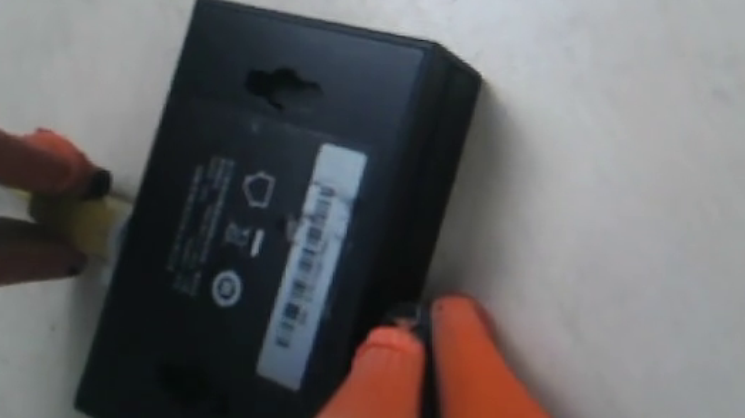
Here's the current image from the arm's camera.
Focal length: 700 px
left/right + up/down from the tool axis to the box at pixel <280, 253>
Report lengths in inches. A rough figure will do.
Shift 1 inch left and 1 inch up.
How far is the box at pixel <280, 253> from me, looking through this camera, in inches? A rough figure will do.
4 inches, roughly.
